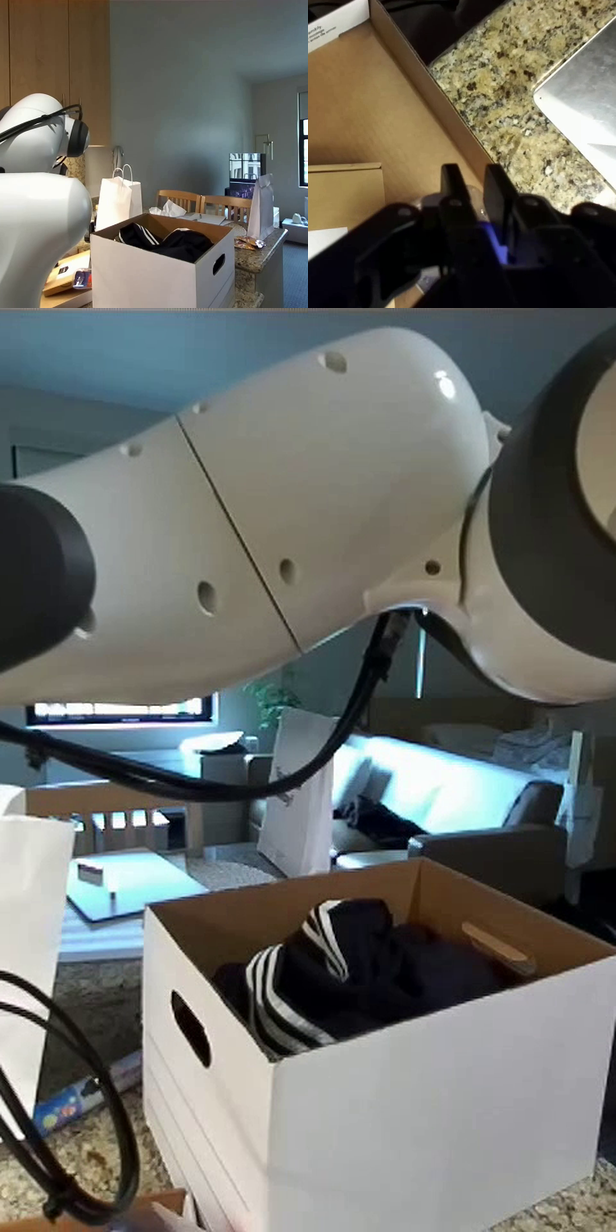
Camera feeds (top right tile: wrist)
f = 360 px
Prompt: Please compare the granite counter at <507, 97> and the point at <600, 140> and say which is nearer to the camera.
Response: The granite counter at <507, 97>.

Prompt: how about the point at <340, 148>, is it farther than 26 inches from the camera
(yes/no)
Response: No.

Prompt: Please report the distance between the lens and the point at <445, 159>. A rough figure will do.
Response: About 35 centimeters.

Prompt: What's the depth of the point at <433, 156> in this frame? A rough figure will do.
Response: About 35 centimeters.

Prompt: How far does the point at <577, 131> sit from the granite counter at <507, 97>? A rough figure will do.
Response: About 24 centimeters.

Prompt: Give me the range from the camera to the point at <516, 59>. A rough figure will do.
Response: About 40 centimeters.

